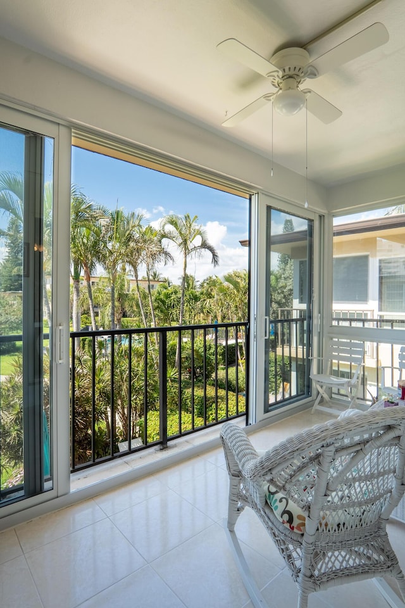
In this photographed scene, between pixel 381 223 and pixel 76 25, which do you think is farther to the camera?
pixel 381 223

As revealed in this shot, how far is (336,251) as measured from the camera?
3863 millimetres

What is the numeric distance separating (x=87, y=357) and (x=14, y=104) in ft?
17.7

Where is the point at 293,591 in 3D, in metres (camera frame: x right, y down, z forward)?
(0.39, 1.23, 1.36)

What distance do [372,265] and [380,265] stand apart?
79 mm

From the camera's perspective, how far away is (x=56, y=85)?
1.78 metres

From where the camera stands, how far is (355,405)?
3.52 meters

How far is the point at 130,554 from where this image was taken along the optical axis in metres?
1.55

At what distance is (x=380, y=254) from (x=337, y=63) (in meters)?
2.43

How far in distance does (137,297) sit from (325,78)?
7014mm

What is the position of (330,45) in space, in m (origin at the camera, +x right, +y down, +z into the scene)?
(0.66, -1.33, 1.64)

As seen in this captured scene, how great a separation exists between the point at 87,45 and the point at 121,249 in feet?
20.8

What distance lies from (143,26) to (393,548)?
2.89m

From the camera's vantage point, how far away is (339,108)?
2.29 m

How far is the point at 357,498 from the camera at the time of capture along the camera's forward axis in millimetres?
1117

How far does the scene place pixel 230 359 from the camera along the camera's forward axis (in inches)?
356

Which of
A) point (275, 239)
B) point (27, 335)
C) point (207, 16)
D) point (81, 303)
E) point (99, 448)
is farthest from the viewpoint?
point (81, 303)

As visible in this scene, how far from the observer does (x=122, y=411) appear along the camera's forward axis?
683 cm

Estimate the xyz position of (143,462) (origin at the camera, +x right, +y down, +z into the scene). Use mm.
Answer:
(-435, 1178, 2367)

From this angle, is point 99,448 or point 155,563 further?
point 99,448

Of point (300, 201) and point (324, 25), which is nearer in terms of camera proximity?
point (324, 25)

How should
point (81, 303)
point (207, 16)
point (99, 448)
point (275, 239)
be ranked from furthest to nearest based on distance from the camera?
point (81, 303), point (99, 448), point (275, 239), point (207, 16)

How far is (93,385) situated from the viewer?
2.36m
